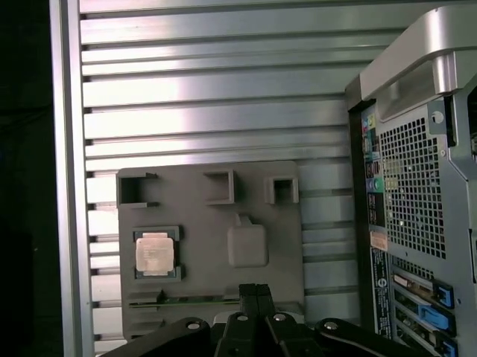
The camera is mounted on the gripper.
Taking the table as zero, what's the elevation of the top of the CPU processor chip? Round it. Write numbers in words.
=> two centimetres
